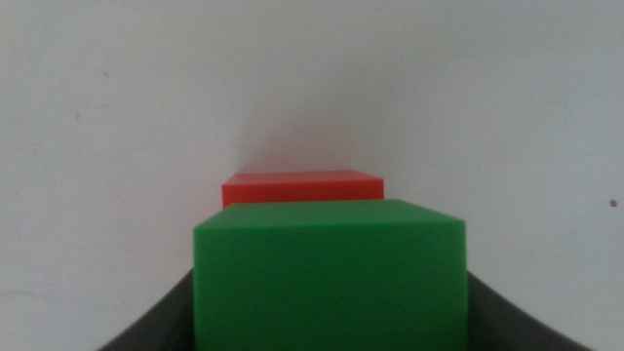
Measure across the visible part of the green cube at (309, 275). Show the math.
Real size ~ 5.6 cm
Edges: (194, 275), (466, 275)
Size in the image = 466 - 194 = 272 px
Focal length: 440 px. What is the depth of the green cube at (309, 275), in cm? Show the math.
Distance from the camera = focal length * real size / size in the image = 440 * 5.6 / 272 = 9.1 cm
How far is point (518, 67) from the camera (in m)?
0.195
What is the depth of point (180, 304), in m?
0.091
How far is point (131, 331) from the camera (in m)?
0.082
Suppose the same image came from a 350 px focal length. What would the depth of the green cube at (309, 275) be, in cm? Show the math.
Distance from the camera = focal length * real size / size in the image = 350 * 5.6 / 272 = 7.2 cm
